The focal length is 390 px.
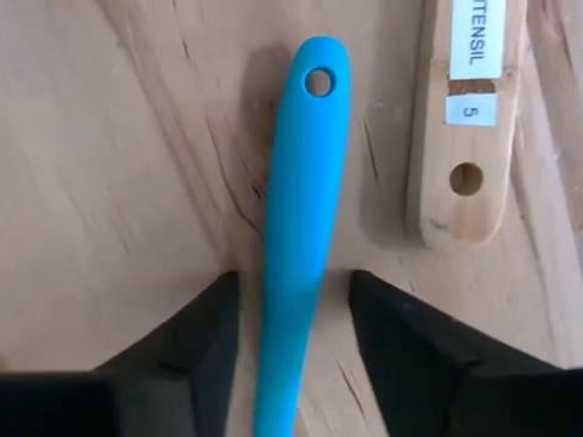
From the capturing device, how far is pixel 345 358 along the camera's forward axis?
108 millimetres

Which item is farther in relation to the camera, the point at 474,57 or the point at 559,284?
the point at 559,284

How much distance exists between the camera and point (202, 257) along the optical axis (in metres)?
0.097

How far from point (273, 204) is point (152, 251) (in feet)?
0.108

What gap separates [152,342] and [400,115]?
0.072 metres

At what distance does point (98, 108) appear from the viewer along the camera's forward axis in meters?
0.086

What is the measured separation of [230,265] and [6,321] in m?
0.058

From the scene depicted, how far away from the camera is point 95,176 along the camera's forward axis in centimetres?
8.9

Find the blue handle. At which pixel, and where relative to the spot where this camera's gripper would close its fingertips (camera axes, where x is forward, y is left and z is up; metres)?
(295, 206), offset (-0.023, 0.002, 0.021)

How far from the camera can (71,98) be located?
0.085 m

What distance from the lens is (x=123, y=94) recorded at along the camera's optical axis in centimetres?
8.6

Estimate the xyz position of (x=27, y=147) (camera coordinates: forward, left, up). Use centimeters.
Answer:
(8.6, 6.1, 1.6)

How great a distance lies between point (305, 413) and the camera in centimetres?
11.0

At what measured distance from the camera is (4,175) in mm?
87

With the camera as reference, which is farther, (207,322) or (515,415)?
(207,322)

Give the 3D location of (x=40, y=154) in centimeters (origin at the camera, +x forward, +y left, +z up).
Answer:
(8.7, 5.8, 1.5)

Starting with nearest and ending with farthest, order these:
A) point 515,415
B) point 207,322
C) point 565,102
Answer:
point 515,415
point 207,322
point 565,102

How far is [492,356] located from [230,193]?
0.062m
